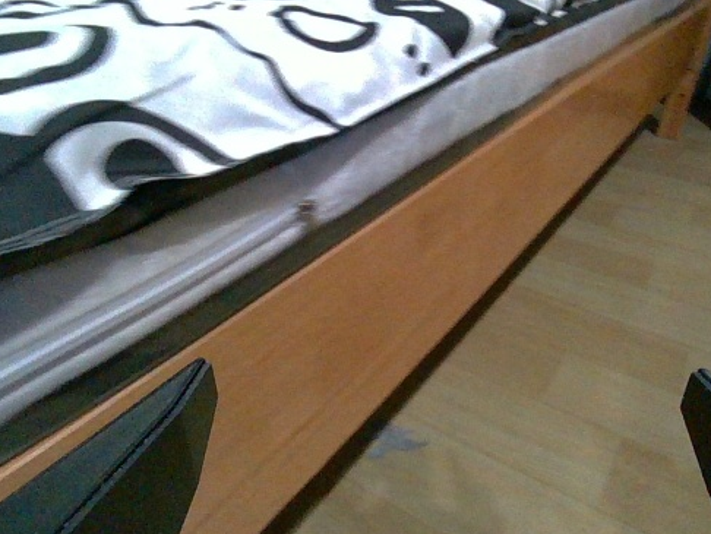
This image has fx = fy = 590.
Q1. In three-dimensional space, how far apart are point column 454, row 47 and point column 34, row 108, in inches?
A1. approx 11.7 inches

Q2. Work out how far point column 479, row 325 is from point column 59, row 429. I need it in inches.
A2. Close to 28.8 inches.

Q3. Find the depth of point column 479, row 325. I need it in inches.
A3. The camera is 35.6 inches from point column 479, row 325.

